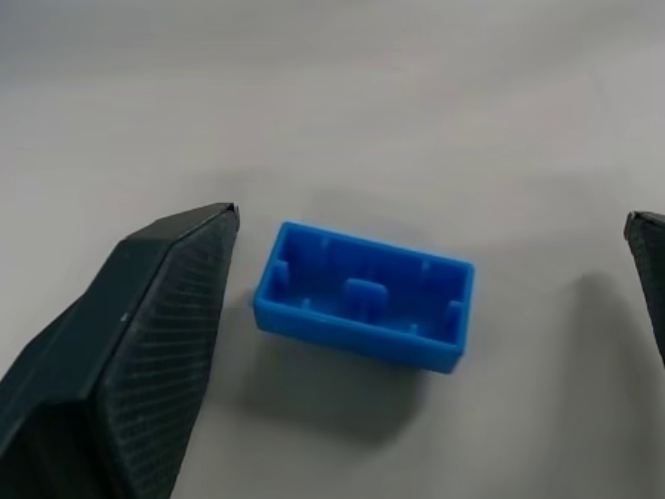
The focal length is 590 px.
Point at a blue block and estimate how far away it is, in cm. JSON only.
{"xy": [373, 299], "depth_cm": 8.2}
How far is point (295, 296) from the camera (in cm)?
8.5
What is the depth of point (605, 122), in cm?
12.6
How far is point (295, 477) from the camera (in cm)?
8.5
